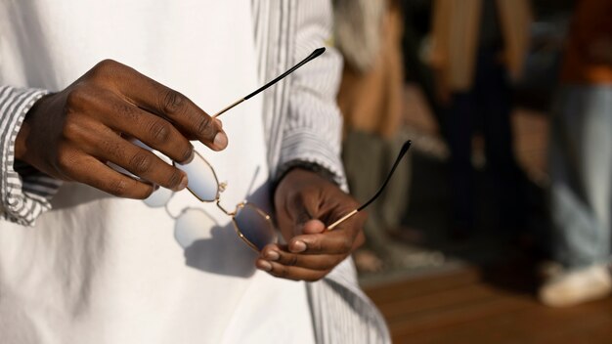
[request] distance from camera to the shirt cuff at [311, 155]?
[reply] 109.2 centimeters.
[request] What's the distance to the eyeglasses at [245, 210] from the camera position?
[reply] 106.2 centimeters.
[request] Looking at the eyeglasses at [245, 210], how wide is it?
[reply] 11.7 centimeters.
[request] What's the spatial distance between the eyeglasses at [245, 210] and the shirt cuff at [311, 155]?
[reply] 7.6 centimeters.
